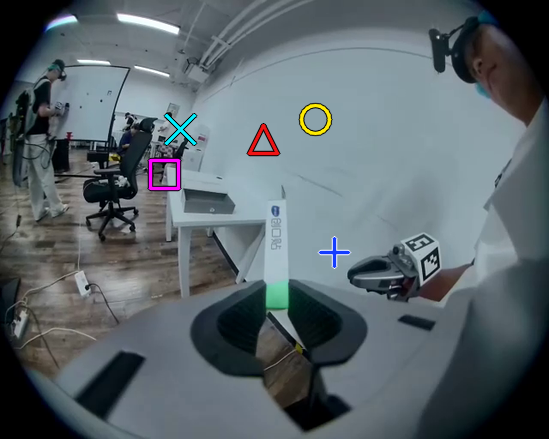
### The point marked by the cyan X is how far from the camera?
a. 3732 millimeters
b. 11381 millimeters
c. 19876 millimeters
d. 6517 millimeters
a. 3732 millimeters

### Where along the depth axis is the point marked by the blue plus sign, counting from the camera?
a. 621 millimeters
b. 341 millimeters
a. 621 millimeters

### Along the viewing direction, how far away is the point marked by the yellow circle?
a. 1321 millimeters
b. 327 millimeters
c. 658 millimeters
c. 658 millimeters

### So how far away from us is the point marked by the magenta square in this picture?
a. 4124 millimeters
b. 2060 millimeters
b. 2060 millimeters

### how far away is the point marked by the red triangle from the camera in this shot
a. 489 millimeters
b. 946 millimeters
b. 946 millimeters

